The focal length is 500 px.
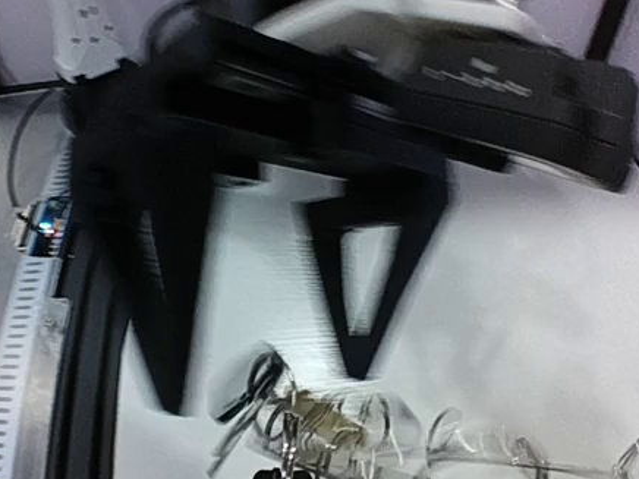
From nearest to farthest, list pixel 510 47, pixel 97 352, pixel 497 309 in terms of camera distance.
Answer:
pixel 510 47
pixel 97 352
pixel 497 309

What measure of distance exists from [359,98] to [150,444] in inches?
13.20

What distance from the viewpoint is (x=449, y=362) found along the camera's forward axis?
17.12 inches

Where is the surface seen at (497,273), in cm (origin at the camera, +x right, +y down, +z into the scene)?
(18.8, 3.5, 50.7)

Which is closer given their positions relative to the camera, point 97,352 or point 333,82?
point 333,82

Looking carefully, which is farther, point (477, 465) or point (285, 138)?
point (477, 465)

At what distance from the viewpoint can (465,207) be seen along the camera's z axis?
0.566 metres

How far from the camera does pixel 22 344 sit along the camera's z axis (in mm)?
403

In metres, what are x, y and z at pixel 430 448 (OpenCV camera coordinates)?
(0.092, 0.170, 0.379)

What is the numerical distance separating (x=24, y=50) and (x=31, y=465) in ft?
1.970

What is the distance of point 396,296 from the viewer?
176 mm

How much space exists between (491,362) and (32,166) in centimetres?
57.4

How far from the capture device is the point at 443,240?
0.530 metres

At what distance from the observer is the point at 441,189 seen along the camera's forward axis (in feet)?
0.556

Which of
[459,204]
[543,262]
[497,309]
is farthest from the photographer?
[459,204]

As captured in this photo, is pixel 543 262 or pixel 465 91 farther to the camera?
pixel 543 262

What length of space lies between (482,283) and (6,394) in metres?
0.470

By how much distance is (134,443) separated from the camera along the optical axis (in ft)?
1.183

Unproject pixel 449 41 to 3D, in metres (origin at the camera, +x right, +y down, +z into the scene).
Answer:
(0.028, -0.041, 0.098)

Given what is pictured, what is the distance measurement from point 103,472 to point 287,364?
0.181 m

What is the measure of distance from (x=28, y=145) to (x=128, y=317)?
0.586 metres

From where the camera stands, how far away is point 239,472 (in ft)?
1.168

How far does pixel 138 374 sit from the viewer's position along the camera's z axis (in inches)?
15.79
